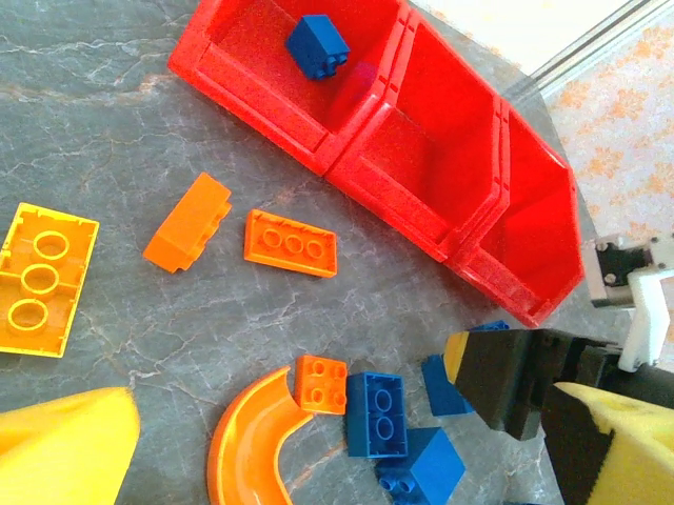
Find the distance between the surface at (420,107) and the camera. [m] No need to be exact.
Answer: 0.42 meters.
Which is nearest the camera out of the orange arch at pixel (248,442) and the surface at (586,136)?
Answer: The orange arch at pixel (248,442).
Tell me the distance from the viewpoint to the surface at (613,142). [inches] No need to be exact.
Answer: 26 inches.
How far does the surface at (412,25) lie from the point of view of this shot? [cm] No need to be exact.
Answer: 34 centimeters.
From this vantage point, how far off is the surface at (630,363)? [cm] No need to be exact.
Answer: 20 centimeters.
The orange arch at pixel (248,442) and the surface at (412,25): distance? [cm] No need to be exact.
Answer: 33 centimeters.
